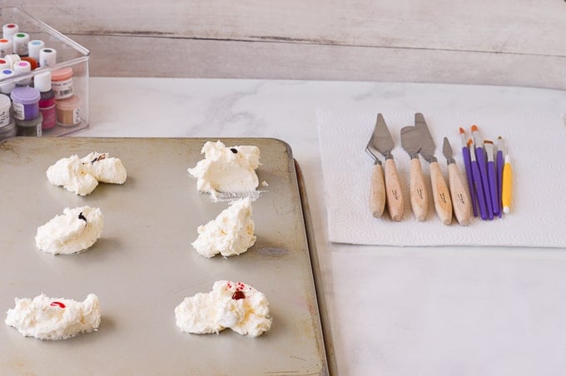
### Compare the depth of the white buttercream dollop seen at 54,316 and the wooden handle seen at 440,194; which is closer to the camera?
the white buttercream dollop

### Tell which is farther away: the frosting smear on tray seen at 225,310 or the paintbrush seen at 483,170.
the paintbrush

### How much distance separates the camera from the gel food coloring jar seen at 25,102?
1.73 meters

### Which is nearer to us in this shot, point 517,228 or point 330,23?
point 517,228

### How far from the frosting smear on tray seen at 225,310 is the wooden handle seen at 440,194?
0.42 meters

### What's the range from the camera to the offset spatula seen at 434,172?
1.75 meters

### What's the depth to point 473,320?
1.56 meters

